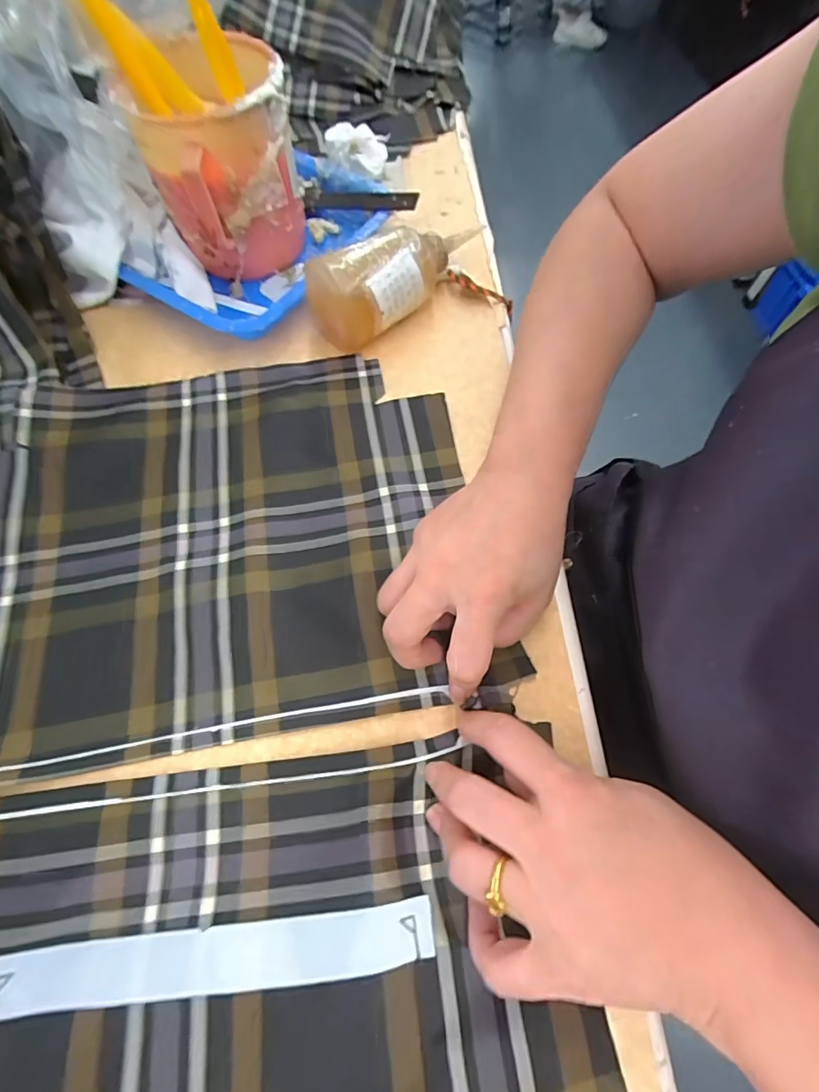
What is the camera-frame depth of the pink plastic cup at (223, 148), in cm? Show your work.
Opposite edges: (190, 33), (226, 279)
Physical size across the line of sight ≈ 20.6 cm
Size in the image = sqrt((226 - 190)^2 + (279 - 33)^2) = 249 px
Focal length ≈ 480 px
Distance from the camera = focal length * physical size / size in the image = 480 * 20.6 / 249 = 39.7 cm
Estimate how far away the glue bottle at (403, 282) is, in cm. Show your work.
Opposite edges: (305, 295), (481, 228)
Physical size across the line of sight ≈ 15.3 cm
Size in the image = sqrt((481 - 305)^2 + (295 - 228)^2) = 188 px
Distance from the camera = focal length * physical size / size in the image = 480 * 15.3 / 188 = 39.1 cm
